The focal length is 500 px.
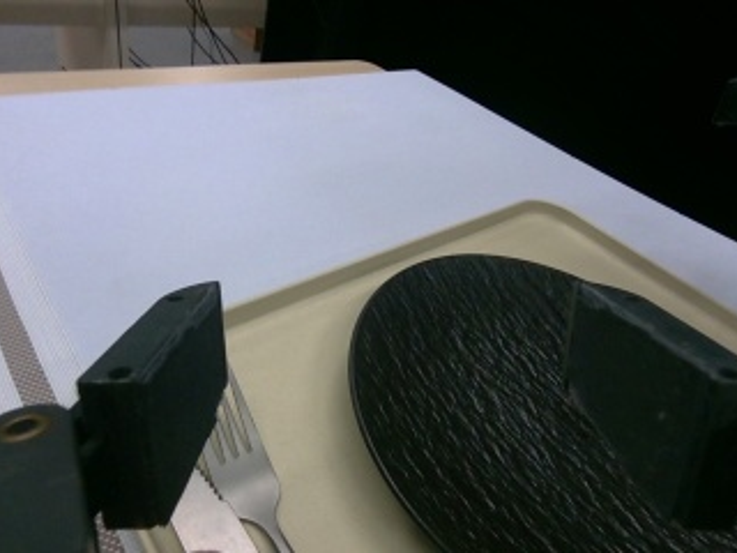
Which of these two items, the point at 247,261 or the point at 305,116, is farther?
the point at 305,116

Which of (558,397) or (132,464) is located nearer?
(132,464)

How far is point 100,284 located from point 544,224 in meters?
0.344

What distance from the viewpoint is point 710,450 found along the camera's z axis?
0.216 feet

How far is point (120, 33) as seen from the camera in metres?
1.433

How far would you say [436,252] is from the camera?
359 millimetres

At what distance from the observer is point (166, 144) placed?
0.393m

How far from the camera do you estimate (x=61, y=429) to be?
6.0 cm

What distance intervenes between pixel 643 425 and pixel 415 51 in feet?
4.456

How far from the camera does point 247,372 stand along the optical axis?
23.7 cm

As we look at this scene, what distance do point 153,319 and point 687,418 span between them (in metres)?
0.080

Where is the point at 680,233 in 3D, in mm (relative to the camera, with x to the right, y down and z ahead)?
(302, -42, 491)

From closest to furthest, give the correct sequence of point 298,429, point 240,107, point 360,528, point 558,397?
point 360,528 < point 298,429 < point 558,397 < point 240,107

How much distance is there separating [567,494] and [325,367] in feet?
0.405

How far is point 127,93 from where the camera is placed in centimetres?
44.6

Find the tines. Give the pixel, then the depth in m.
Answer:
(242, 443), 0.208 m

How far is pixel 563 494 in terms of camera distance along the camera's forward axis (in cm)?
21.9

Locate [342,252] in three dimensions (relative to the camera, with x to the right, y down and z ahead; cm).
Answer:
(-1.8, -1.6, 33.9)
